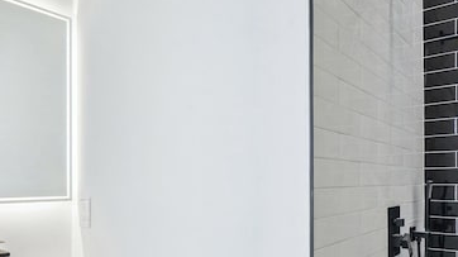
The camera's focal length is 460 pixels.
Prompt: The shower valve control is how far from the camera? Answer in a sentence.
Response: The shower valve control sits about 4.8 ft away.

Prompt: The spot at pixel (227, 105) — depth? Tell me briefly.
Response: Roughly 3.9 ft from the viewpoint.

Prompt: Estimate the true distance between the shower valve control at (395, 231) and the spot at pixel (138, 182). Answer in a sentence.
Response: I'd say 2.7 ft.

Prompt: Estimate the real-world distance between the spot at pixel (227, 105) and the spot at pixel (1, 136). Answer in a sentence.
Response: That's roughly 2.9 ft.

Prompt: is the spot at pixel (138, 182) closer than 3 ft to the camera
Yes or no?
Response: no

Prompt: Please tell me the depth of the spot at pixel (427, 85) as seen from the camera. Tell me briefly.
Response: 5.3 ft, roughly.

Prompt: Camera-to-spot at pixel (1, 136) range? Answer in a sentence.
Response: The spot at pixel (1, 136) sits about 5.1 ft away.

